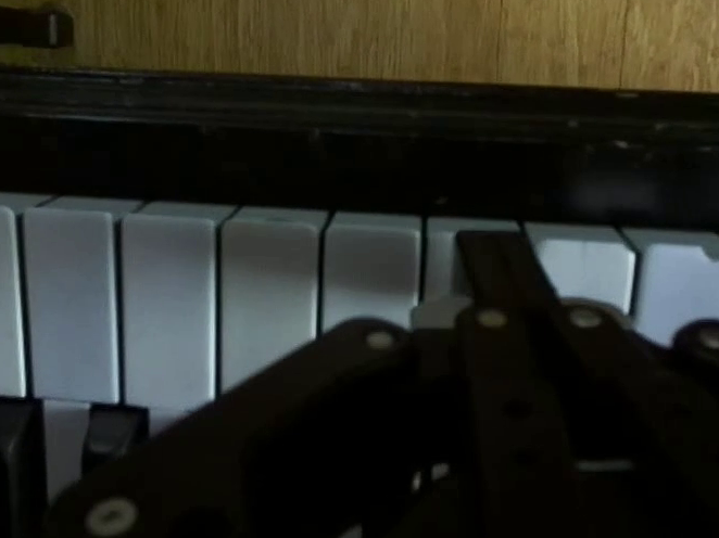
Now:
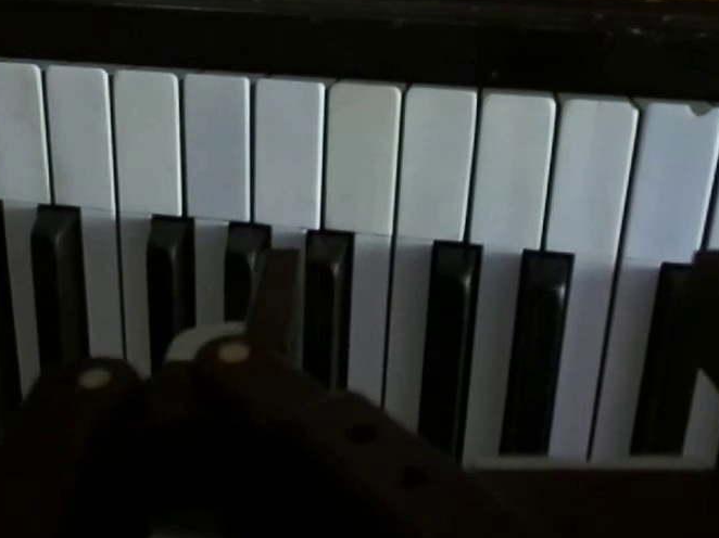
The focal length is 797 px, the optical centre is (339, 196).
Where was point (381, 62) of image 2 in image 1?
[295, 186]
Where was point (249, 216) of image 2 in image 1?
[118, 395]
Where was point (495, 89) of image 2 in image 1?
[444, 220]
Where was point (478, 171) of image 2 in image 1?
hidden
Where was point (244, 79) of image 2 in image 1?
[106, 214]
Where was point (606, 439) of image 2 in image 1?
out of view
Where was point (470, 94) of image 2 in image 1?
[412, 229]
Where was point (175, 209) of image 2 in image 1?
[16, 388]
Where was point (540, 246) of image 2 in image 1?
hidden
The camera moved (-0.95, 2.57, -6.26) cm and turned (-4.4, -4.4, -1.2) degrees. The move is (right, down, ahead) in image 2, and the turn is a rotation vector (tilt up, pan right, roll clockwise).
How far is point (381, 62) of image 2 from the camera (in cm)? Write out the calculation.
Same point in image 1: (295, 186)
Lens distortion: small
With the camera's turn undone = (295, 186) rotated by (4.4, 4.4, 1.2) degrees = (357, 124)
Shift in y = 124 - 62 = 62 px
Pixels from centre = 124 - 196 = -72 px
Depth = (focal length * move down - pixels from centre * move ahead) / shift = (797 * 2.57 - (-72) * (-6.26)) / 62 = (2048.29 - 450.72) / 62 = 1597.57 / 62 = 25.8 cm
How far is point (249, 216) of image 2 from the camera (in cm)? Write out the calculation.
Same point in image 1: (118, 395)
Lens distortion: small
With the camera's turn undone = (118, 395) rotated by (4.4, 4.4, 1.2) degrees = (182, 324)
Shift in y = 324 - 216 = 108 px
Pixels from centre = 324 - 196 = 128 px
Depth = (focal length * move down - pixels from centre * move ahead) / shift = (797 * 2.57 - 128 * (-6.26)) / 108 = (2048.29 - (-801.28)) / 108 = 2849.57 / 108 = 26.4 cm
